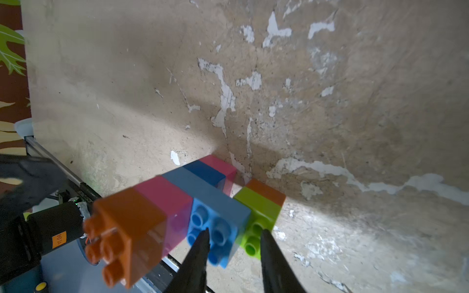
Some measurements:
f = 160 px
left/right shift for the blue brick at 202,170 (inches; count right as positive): -1
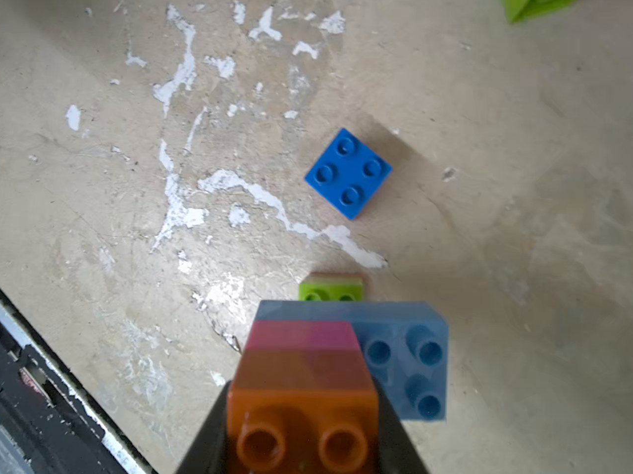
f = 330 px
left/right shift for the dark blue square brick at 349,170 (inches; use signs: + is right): 1
